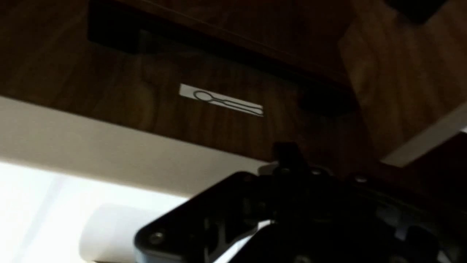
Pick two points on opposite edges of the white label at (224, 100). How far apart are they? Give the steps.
True size ~ 7.1 cm
Edge pixels: (179, 89), (263, 111)
Size in pixels = sqrt((263 - 179)**2 + (111 - 89)**2) = 87 px
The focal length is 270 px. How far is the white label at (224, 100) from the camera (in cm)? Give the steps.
Distance = focal length * true size / size in pixels = 270 * 7.1 / 87 = 22.0 cm
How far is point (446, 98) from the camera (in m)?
0.154
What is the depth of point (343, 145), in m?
0.239
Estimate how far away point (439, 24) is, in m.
0.171
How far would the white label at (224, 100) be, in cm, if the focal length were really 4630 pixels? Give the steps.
Distance = focal length * true size / size in pixels = 4630 * 7.1 / 87 = 377.9 cm
